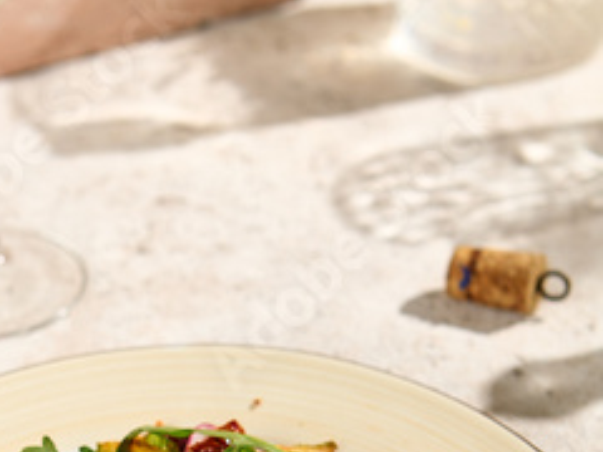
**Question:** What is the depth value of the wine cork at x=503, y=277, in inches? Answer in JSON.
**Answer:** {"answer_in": 37.1}

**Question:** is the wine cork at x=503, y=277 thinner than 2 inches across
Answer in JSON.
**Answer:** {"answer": true}

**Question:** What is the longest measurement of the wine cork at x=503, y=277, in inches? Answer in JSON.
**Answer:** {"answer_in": 1.9}

